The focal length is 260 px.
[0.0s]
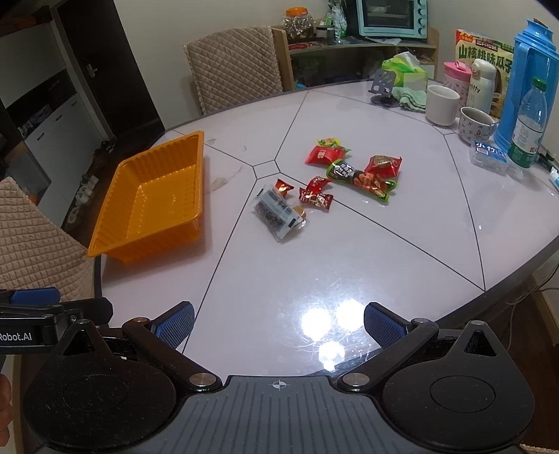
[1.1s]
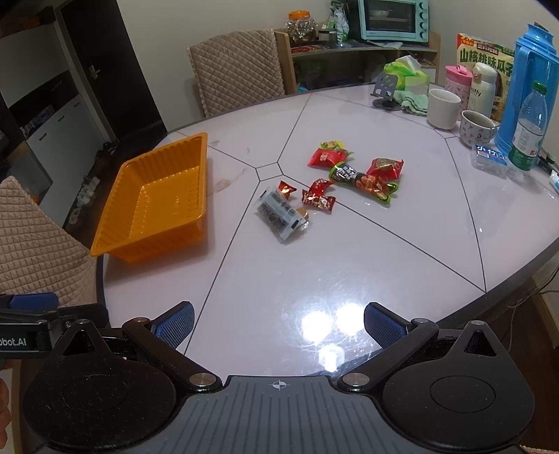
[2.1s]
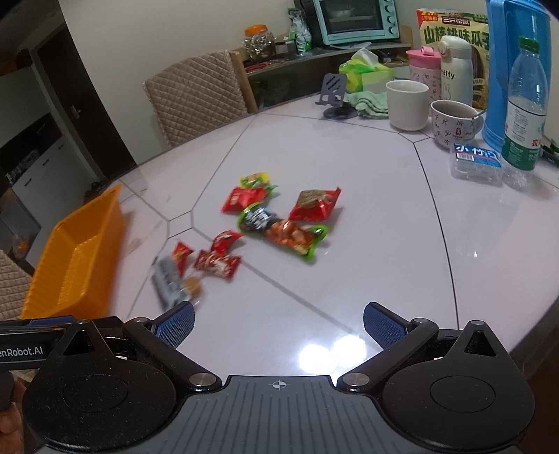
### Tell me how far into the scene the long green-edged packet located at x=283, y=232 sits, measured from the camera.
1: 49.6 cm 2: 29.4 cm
2

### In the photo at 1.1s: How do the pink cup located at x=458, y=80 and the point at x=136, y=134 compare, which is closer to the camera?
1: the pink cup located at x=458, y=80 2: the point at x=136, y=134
1

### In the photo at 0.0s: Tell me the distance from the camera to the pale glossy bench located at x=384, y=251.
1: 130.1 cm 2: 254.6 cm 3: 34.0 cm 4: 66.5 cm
3

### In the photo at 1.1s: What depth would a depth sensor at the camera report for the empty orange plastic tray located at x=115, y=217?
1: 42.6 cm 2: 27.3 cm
1

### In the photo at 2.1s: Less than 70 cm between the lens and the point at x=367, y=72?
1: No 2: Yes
2

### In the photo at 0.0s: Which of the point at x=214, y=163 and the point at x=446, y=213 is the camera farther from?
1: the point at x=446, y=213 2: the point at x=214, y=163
2

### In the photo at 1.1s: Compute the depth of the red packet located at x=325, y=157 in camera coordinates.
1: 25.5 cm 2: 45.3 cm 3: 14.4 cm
2

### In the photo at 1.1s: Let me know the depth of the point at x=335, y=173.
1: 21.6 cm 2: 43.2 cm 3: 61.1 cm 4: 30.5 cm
2

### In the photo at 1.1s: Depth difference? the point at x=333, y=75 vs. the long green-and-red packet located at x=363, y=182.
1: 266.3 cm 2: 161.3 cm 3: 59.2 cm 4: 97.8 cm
4

